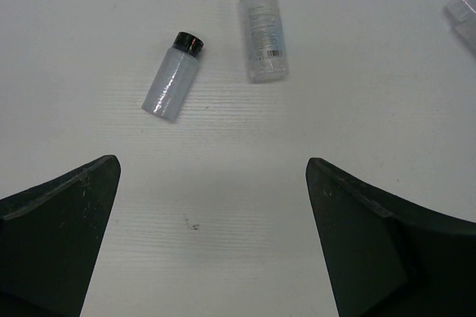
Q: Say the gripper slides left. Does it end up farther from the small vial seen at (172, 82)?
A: nope
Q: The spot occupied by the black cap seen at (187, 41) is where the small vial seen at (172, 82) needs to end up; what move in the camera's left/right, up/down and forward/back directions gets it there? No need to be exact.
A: right: 14 millimetres / up: 42 millimetres / forward: 4 millimetres
